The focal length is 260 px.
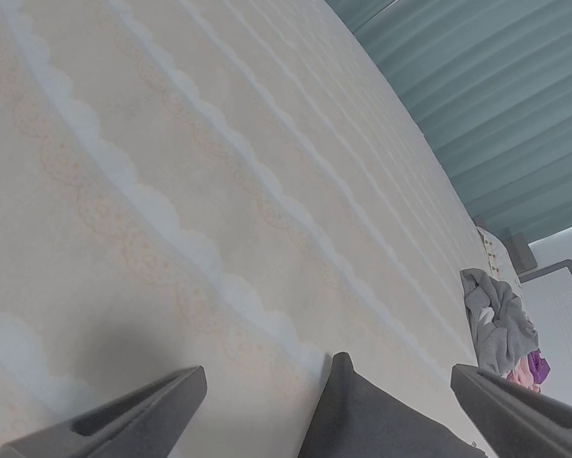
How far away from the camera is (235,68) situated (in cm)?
20.8

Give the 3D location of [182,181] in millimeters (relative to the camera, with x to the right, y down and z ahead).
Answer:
(-54, -24, 131)

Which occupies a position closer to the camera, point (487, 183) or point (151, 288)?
point (151, 288)

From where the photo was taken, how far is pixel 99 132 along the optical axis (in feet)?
0.359

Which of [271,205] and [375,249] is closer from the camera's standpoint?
[271,205]

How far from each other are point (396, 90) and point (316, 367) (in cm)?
148.0

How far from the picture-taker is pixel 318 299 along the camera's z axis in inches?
6.32

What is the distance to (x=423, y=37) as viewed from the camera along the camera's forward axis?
1.021 metres

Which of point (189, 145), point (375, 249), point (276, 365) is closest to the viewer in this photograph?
point (276, 365)

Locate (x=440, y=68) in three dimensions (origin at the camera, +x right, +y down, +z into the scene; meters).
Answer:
(0.752, -0.845, 1.065)

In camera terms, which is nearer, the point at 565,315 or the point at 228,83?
the point at 228,83

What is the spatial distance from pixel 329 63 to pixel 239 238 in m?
0.420

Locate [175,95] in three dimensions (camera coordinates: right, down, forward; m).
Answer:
(-0.071, -0.083, 0.151)

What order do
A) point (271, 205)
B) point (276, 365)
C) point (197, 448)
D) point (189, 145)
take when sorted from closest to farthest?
point (197, 448) < point (276, 365) < point (189, 145) < point (271, 205)

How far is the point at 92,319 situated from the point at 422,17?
1.573 metres

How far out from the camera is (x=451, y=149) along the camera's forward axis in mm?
1259

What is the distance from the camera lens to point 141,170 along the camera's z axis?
11.9 cm

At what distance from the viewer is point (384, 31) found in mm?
1082

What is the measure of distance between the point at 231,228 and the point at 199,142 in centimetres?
5.6

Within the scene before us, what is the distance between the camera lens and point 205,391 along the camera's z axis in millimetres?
92

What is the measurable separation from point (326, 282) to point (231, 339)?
8.0 cm

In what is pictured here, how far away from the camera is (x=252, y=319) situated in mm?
125

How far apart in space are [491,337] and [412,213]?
26.2cm
